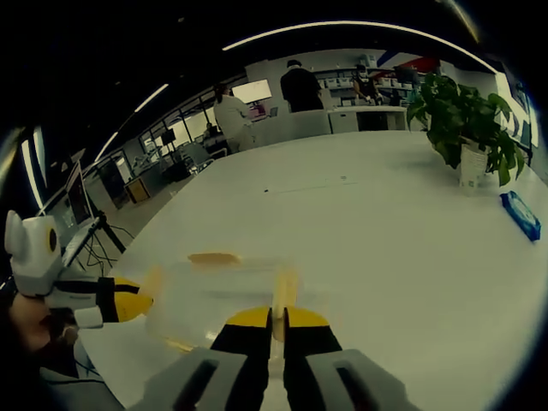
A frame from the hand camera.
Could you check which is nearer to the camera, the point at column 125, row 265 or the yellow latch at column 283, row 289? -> The yellow latch at column 283, row 289
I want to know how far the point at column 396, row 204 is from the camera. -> Roughly 305 millimeters
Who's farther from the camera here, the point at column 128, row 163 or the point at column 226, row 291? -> The point at column 128, row 163
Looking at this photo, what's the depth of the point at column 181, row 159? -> Roughly 3902 millimeters
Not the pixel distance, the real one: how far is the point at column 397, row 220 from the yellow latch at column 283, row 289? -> Roughly 258 millimeters
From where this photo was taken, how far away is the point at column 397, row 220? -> Roughly 270 millimeters
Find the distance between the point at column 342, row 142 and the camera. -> Roughly 731 millimeters
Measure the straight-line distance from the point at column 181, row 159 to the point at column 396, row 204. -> Roughly 4686 millimeters
